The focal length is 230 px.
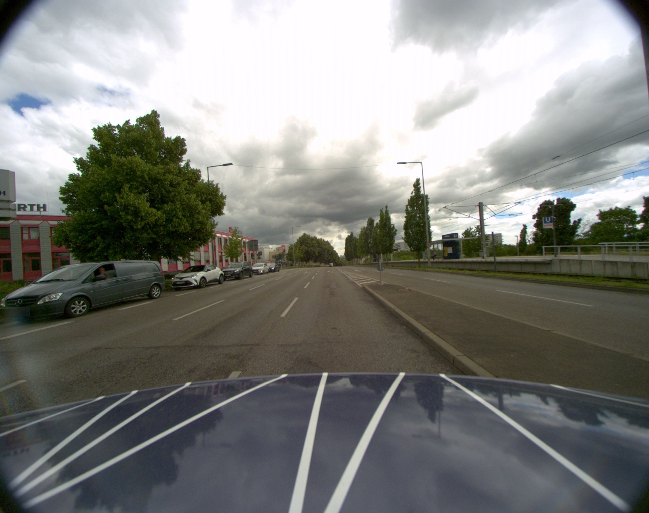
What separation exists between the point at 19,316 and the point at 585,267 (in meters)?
26.9

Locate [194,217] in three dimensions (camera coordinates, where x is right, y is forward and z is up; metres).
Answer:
(-8.60, 14.89, 2.69)

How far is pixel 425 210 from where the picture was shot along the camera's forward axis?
25.7m

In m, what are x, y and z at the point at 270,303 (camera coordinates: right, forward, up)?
(-2.14, 8.72, -1.72)

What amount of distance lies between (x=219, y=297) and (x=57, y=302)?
5054mm

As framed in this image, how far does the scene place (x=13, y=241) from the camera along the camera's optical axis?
24.1 metres

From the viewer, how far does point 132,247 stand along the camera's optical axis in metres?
14.8

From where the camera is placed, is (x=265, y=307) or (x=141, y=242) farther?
(x=141, y=242)

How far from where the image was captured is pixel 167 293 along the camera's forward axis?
13.8m

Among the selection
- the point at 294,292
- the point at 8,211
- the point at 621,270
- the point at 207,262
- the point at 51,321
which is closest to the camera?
the point at 51,321

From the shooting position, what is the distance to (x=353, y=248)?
64.7 metres

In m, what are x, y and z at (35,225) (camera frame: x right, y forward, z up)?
(-31.61, 24.83, 3.67)

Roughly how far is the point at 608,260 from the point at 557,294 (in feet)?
36.0

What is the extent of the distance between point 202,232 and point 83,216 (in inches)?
234

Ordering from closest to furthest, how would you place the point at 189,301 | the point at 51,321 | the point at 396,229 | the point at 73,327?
1. the point at 73,327
2. the point at 51,321
3. the point at 189,301
4. the point at 396,229

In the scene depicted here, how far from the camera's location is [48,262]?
2518cm

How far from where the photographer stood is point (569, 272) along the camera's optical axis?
15676mm

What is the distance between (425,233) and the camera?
2535 cm

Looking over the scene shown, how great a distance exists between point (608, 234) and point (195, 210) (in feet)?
143

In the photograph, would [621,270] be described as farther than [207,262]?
No

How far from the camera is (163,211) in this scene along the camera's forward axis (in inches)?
545

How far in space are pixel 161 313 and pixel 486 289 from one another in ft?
42.8

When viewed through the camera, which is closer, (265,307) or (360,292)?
(265,307)
